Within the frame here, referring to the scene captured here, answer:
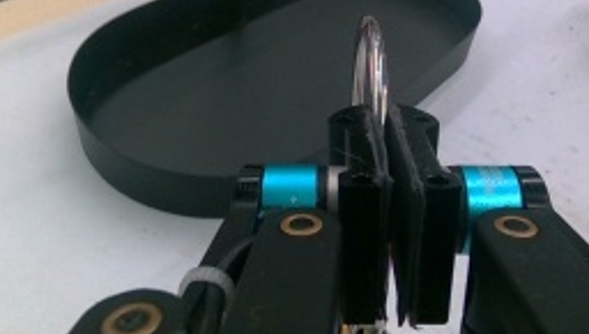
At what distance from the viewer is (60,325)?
200mm

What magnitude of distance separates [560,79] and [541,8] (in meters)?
0.109

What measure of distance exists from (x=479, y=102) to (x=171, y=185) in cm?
20.4

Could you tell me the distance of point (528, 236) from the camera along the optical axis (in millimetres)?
69

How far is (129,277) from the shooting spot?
0.215 m

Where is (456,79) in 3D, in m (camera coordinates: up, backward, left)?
(0.060, -0.332, -0.111)

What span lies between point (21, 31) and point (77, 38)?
0.177ft

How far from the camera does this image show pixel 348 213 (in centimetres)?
8.5

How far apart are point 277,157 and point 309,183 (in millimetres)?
178

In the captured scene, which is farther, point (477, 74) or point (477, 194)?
point (477, 74)

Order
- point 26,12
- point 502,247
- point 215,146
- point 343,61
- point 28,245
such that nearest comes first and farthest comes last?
point 502,247, point 28,245, point 215,146, point 343,61, point 26,12

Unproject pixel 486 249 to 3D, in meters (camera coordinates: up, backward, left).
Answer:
(-0.012, -0.069, -0.027)

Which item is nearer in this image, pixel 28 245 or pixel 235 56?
pixel 28 245

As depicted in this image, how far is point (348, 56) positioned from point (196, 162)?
0.138 m

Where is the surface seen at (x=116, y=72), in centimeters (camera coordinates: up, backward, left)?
(5.5, -29.4, 10.2)

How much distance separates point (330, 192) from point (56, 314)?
159 mm

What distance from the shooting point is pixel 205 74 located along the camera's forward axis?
309 millimetres

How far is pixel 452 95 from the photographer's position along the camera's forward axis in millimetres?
318

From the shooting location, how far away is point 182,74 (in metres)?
0.306

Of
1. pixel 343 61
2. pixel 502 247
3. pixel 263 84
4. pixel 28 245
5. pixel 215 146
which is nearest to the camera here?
pixel 502 247

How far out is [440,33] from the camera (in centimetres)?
36.7

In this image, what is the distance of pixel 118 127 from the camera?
0.892ft

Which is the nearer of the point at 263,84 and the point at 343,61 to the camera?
the point at 263,84
